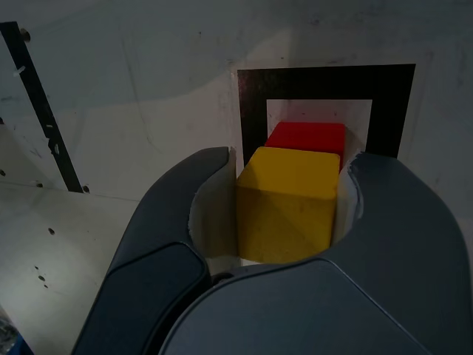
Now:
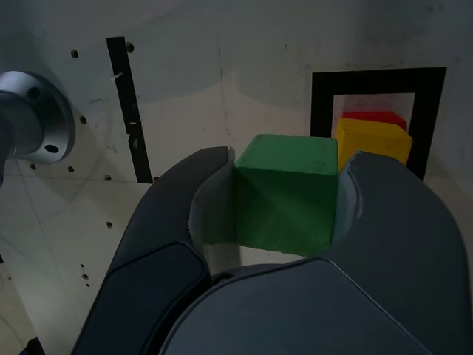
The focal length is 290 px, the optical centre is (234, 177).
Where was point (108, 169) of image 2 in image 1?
[37, 175]
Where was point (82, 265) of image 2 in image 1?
[36, 268]
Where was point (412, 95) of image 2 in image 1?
[369, 102]
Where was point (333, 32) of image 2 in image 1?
[259, 14]
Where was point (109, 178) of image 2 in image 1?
[41, 185]
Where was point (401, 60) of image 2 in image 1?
[352, 53]
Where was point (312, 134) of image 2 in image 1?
[245, 148]
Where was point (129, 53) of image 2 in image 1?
[27, 43]
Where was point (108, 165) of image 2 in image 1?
[36, 170]
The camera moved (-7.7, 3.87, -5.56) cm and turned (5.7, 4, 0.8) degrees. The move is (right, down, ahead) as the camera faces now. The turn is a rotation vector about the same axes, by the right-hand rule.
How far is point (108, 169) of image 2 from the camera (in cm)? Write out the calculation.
Match in image 1: (37, 175)
Lens distortion: small
Corrected for the turn = (37, 175) rotated by (-5.7, -4, -0.8) degrees = (5, 208)
Shift in x = 5 - 108 = -103 px
Pixels from centre = 5 - 234 = -229 px
Depth = (focal length * move right - pixels from centre * move ahead) / shift = (290 * (-7.7) - (-229) * (-5.56)) / (-103) = (-2233 - 1273.24) / (-103) = -3506.24 / (-103) = 34.0 cm
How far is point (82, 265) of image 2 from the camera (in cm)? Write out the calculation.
Match in image 1: (36, 268)
Lens distortion: small
Corrected for the turn = (36, 268) rotated by (-5.7, -4, -0.8) degrees = (-2, 310)
Shift in x = -2 - 82 = -84 px
Pixels from centre = -2 - 234 = -236 px
Depth = (focal length * move right - pixels from centre * move ahead) / shift = (290 * (-7.7) - (-236) * (-5.56)) / (-84) = (-2233 - 1312.16) / (-84) = -3545.16 / (-84) = 42.2 cm
